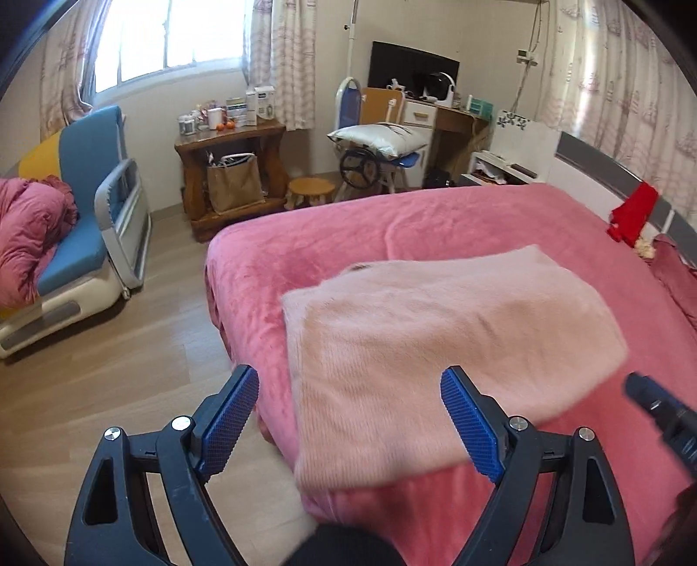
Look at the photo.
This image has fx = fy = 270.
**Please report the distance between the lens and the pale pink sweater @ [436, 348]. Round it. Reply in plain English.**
Seen from the camera, the pale pink sweater @ [436, 348] lies at a depth of 25 centimeters.

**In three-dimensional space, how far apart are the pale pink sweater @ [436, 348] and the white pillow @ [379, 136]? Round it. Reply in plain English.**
The 3D distance between the pale pink sweater @ [436, 348] and the white pillow @ [379, 136] comes to 106 centimeters.

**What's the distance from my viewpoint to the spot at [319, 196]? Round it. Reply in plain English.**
The distance from the camera to the spot at [319, 196] is 124 centimeters.

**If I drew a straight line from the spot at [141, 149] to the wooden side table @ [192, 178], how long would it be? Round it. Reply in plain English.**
The straight-line distance between the spot at [141, 149] and the wooden side table @ [192, 178] is 59 centimeters.

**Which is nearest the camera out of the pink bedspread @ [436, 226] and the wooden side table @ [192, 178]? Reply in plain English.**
Out of the pink bedspread @ [436, 226] and the wooden side table @ [192, 178], closest to the camera is the pink bedspread.

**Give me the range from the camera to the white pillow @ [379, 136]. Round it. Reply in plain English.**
The distance from the camera to the white pillow @ [379, 136] comes out to 103 centimeters.

